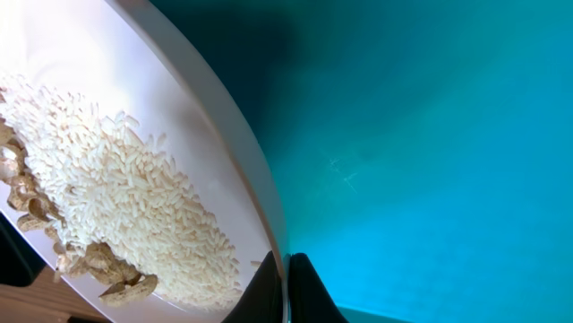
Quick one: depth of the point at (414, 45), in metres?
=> Around 0.123m.
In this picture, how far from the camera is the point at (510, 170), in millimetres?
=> Around 145mm.
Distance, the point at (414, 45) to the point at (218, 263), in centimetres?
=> Around 11.9cm.
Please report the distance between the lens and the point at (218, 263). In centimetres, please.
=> Around 10.6cm.
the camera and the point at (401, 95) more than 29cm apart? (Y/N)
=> N.
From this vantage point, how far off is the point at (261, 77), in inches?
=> Around 5.6in.
